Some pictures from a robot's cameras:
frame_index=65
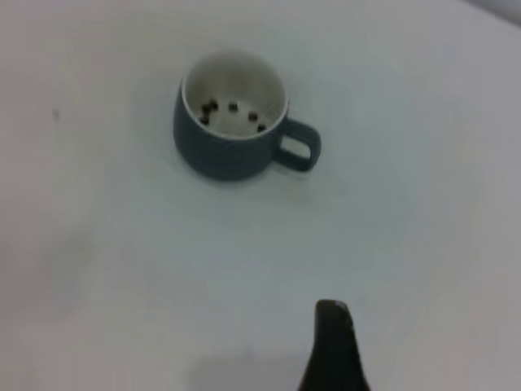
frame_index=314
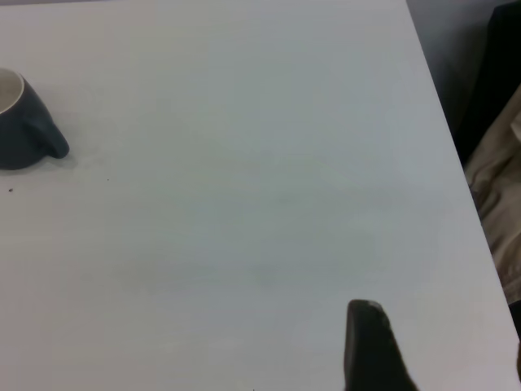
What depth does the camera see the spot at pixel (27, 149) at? I'd say 21.8 in.
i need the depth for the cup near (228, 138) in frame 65 I'd say 14.6 in.
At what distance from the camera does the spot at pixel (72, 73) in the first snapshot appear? Somewhere near 18.2 in.
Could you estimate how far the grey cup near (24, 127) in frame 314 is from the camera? The camera is 20.7 in from the grey cup near (24, 127) in frame 314.
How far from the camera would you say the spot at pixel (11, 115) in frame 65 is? 17.3 in.
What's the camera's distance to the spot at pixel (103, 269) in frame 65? It's about 15.9 in away.
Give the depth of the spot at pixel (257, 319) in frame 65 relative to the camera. I'd say 16.1 in.
